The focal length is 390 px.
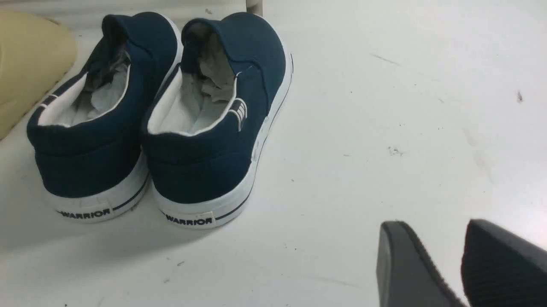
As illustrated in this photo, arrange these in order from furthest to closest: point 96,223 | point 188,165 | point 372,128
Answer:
point 372,128, point 96,223, point 188,165

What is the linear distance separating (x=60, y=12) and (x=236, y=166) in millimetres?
441

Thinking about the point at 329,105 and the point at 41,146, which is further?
the point at 329,105

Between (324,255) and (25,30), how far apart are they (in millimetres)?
354

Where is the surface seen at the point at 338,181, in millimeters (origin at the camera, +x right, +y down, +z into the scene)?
(49, 18, 296)

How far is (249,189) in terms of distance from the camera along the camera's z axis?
276 mm

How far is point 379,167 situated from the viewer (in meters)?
0.306

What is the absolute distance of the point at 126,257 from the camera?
0.249 meters

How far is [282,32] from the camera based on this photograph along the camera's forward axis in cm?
48.1

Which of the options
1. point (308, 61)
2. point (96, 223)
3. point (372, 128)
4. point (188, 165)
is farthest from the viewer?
point (308, 61)

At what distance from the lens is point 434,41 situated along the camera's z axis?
458 mm

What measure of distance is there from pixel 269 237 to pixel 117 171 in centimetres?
11.1

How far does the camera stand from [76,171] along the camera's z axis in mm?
247

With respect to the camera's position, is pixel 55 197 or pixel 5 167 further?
pixel 5 167

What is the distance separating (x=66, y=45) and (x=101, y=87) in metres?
0.154

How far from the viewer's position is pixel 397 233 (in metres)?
0.107

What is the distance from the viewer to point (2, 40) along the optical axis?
1.132 feet

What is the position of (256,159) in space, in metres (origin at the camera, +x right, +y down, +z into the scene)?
(-0.013, 0.002, 0.299)

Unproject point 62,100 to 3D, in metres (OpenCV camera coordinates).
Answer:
(-0.151, -0.041, 0.278)

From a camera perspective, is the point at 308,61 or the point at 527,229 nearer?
the point at 527,229

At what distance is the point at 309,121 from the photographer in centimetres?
35.0

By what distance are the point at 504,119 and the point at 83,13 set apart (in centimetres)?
52.7

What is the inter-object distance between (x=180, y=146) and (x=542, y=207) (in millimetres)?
252
